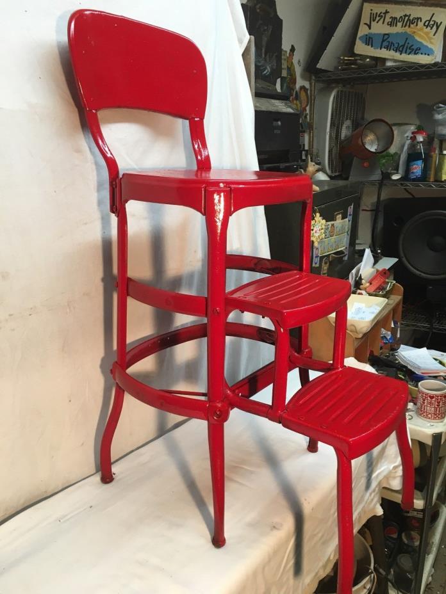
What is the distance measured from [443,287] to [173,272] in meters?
1.59

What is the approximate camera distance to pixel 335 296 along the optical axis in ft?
2.51

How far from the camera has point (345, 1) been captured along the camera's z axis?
2191 millimetres

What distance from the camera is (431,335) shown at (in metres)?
2.40

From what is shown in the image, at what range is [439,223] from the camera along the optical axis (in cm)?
218

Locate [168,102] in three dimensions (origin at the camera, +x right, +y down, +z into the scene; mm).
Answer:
(-107, -382, 912)

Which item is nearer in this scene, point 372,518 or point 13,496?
point 13,496

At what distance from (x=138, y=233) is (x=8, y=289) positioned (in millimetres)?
307

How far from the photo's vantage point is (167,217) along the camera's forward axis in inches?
42.1

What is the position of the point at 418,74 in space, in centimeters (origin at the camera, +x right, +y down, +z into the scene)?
(96, -109, 229)

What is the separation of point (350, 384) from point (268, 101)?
3.65ft

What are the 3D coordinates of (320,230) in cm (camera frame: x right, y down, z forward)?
(31, -21, 146)

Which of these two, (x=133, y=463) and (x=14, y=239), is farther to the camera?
(x=133, y=463)

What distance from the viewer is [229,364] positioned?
1313 millimetres

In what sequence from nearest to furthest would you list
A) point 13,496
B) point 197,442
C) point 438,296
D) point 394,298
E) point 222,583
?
1. point 222,583
2. point 13,496
3. point 197,442
4. point 394,298
5. point 438,296

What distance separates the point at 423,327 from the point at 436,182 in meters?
0.69

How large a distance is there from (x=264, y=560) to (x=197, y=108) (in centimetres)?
86

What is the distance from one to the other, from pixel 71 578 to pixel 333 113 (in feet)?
7.46

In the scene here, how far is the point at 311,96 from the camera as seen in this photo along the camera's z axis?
2348 mm

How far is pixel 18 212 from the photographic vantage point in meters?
0.80

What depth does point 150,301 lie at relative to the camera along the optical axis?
0.80 meters

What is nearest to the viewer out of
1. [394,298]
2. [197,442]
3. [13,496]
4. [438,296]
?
[13,496]

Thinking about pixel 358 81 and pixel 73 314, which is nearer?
pixel 73 314
